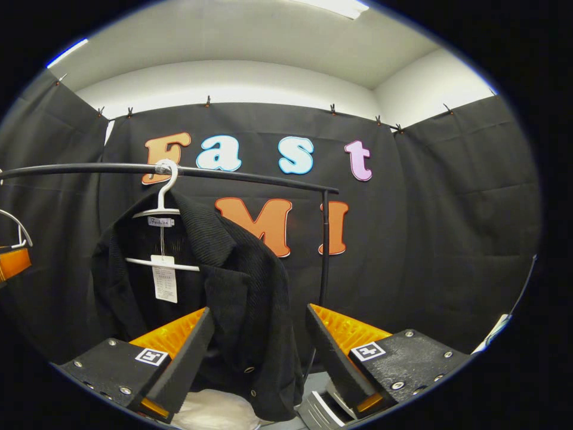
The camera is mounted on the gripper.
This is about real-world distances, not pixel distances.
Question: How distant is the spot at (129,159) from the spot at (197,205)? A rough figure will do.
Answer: 41 inches

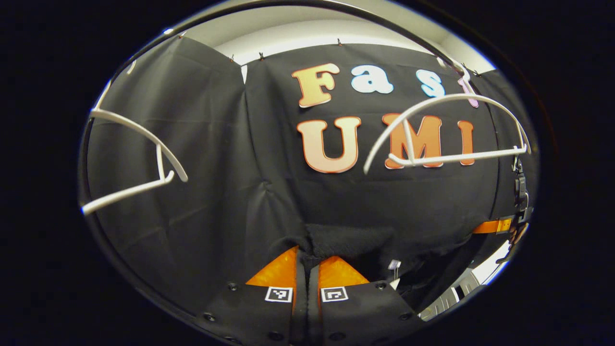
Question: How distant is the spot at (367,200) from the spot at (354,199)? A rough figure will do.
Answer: 3 inches

